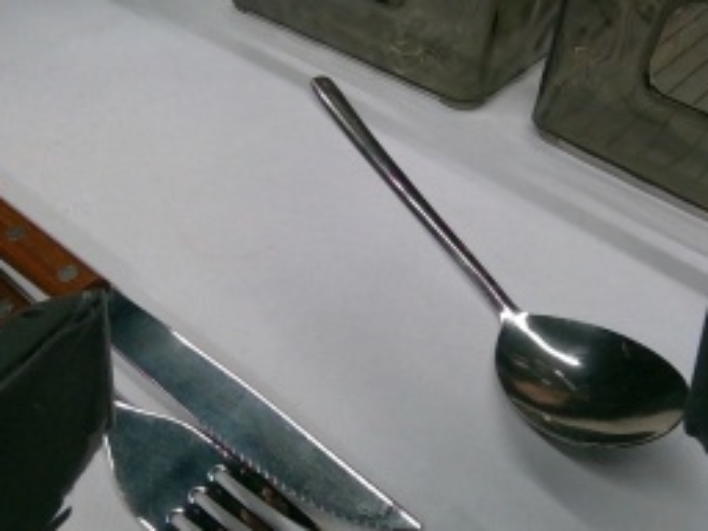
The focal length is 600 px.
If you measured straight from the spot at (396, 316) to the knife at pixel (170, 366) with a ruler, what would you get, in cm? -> It comes to 6.3 centimetres.
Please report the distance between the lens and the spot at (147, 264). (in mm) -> Depth: 184 millimetres.
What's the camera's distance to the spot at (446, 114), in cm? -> Somewhere near 23.3 centimetres.
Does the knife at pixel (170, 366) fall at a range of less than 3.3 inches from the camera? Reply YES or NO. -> NO
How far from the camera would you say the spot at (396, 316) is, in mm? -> Looks like 169 millimetres.
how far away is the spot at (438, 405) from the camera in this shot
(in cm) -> That's 15.0 centimetres.
